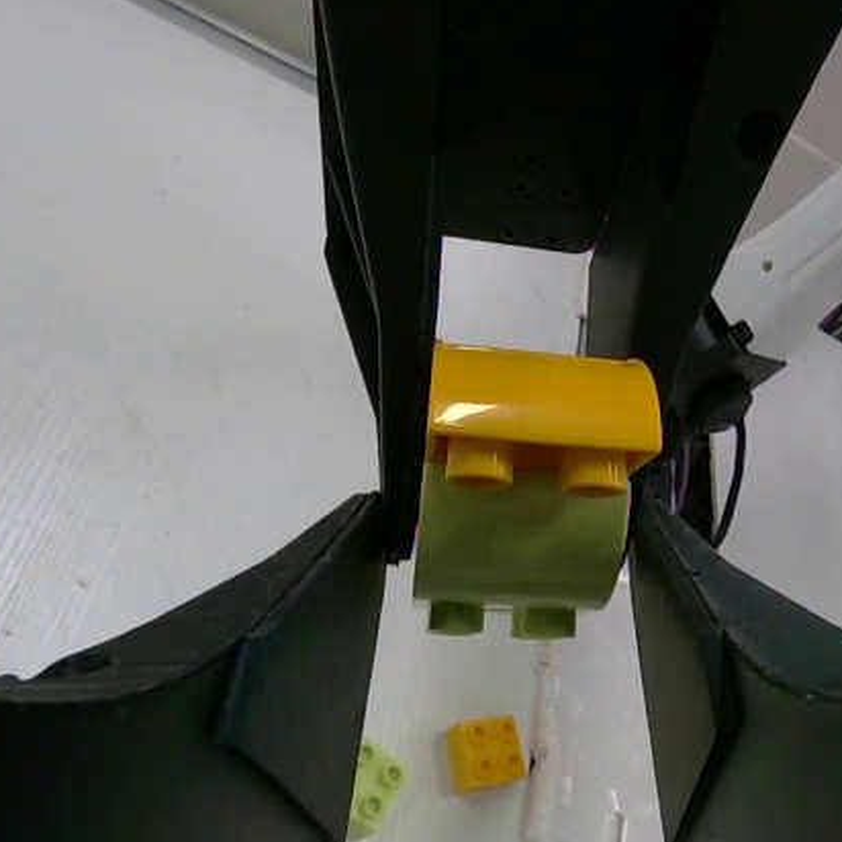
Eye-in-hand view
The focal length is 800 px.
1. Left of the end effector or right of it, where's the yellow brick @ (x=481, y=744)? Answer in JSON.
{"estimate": "left"}
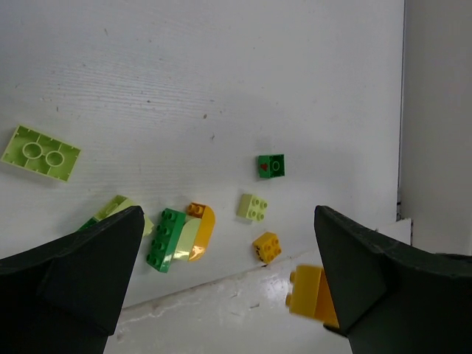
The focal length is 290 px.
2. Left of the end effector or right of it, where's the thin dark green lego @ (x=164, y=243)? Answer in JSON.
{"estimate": "left"}
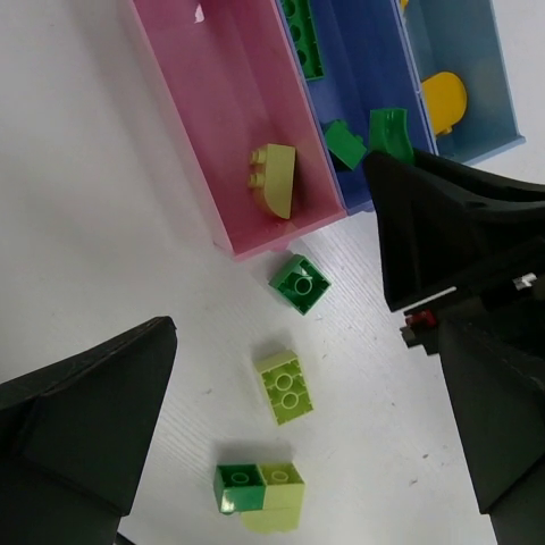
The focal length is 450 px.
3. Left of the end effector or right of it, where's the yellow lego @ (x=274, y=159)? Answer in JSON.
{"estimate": "left"}
